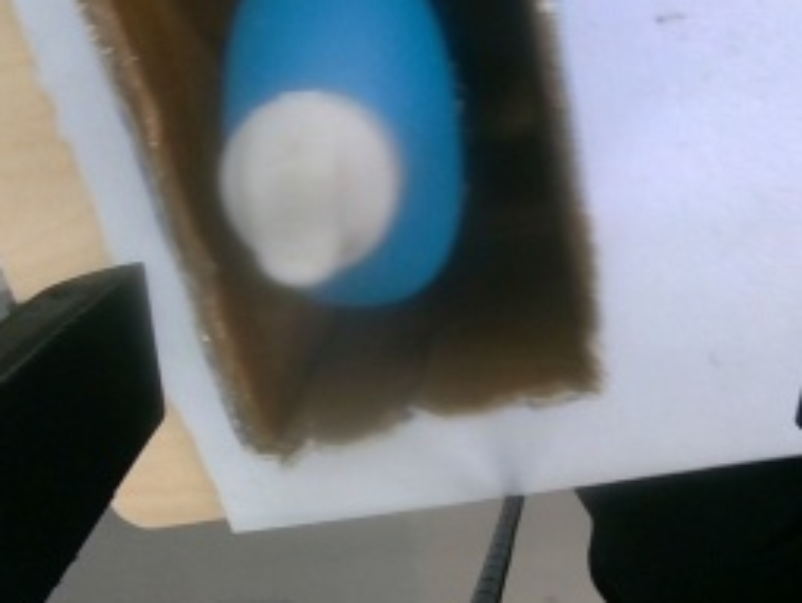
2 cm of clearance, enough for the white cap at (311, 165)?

no

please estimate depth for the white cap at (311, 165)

120 mm or so.

